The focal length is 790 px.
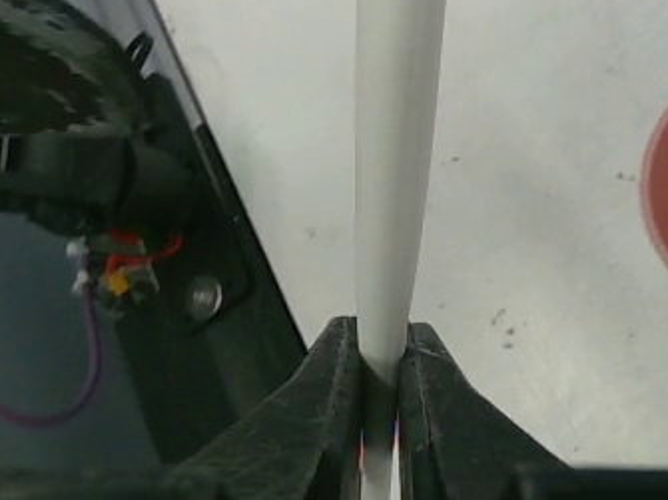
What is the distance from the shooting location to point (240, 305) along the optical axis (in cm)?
52.6

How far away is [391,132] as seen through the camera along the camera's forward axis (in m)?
0.092

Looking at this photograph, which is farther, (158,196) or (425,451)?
(158,196)

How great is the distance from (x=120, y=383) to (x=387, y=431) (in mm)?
484

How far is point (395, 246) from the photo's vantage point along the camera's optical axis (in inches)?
4.04

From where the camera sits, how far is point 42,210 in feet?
1.537

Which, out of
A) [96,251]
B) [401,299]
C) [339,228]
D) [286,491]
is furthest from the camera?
[96,251]

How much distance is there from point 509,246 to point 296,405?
0.347 m

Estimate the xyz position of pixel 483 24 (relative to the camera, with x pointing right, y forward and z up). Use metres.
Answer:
(0.090, 0.465, 0.135)

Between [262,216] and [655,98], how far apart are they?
0.856ft

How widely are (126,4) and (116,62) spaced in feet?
1.972

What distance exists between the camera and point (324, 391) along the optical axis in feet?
0.345

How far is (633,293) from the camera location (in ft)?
1.276

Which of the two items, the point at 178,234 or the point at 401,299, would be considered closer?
the point at 401,299

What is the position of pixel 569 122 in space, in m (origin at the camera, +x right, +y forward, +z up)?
(0.130, 0.424, 0.070)

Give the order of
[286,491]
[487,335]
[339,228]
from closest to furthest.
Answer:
1. [286,491]
2. [487,335]
3. [339,228]

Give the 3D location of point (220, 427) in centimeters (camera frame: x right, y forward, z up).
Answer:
(-7.3, 51.8, -11.5)

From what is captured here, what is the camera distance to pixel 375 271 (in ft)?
0.350

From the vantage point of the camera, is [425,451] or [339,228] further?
[339,228]

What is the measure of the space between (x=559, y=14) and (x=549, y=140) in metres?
0.075

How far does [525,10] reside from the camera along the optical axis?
45.1cm

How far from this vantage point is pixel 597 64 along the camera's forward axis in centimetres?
42.0

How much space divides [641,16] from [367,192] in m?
0.372
